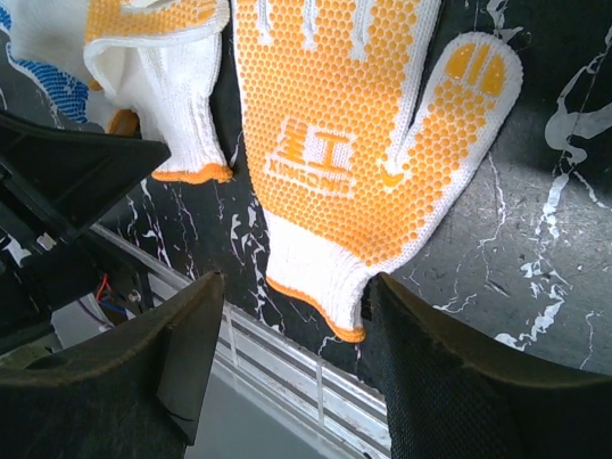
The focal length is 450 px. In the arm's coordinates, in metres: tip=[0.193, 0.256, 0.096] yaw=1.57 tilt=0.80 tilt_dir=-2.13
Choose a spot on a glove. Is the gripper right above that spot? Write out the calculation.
Glove: pixel (361, 167)
Spot straight below the gripper: (405, 212)
Error right in the picture ≈ -0.027 m
Error up in the picture ≈ 0.013 m
Picture right, in the arm's axes = (cos(yaw), sin(yaw)) = (cos(1.57), sin(1.57)) = (0.001, 1.000)
Picture up, in the arm's axes = (-sin(yaw), cos(yaw)) = (-1.000, 0.001)
Move = error right × picture right + error up × picture up = -0.027 × (0.001, 1.000) + 0.013 × (-1.000, 0.001) = (-0.013, -0.027) m
Goal = tip + move = (0.193, 0.256) + (-0.013, -0.027) = (0.180, 0.229) m
Distance to move = √((-0.013)² + (-0.027)²) = 0.030 m
Lined up (within 0.02 m)? 0.030 ≥ 0.02, so no
